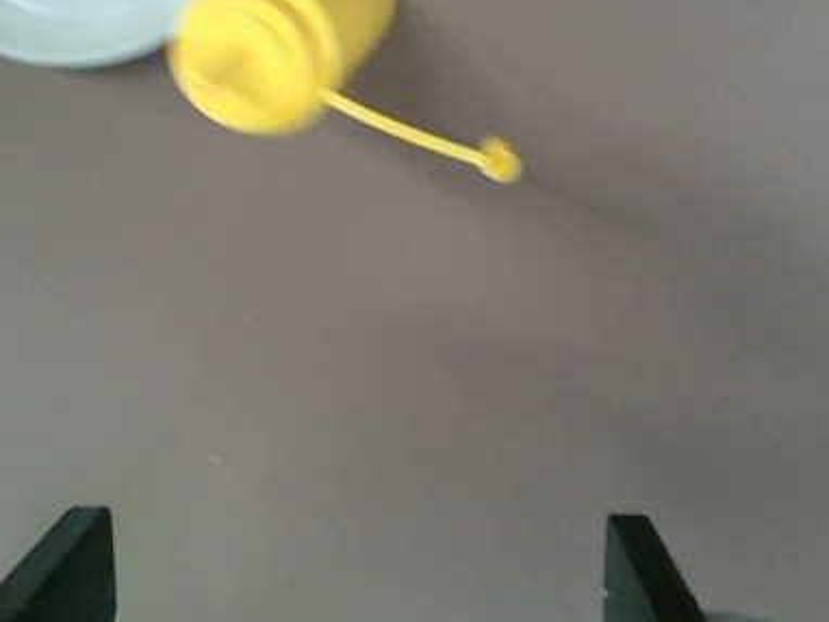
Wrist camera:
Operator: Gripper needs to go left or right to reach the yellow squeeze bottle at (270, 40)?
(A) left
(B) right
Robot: A
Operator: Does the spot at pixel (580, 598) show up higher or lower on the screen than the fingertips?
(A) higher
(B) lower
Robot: B
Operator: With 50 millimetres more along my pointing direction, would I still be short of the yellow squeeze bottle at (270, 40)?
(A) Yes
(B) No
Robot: A
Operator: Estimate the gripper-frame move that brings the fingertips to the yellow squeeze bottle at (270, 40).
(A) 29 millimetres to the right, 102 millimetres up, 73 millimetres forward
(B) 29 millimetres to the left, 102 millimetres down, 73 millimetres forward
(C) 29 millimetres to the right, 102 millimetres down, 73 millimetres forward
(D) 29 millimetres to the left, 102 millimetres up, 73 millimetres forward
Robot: D
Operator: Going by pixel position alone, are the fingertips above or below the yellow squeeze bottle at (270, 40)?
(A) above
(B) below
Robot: B
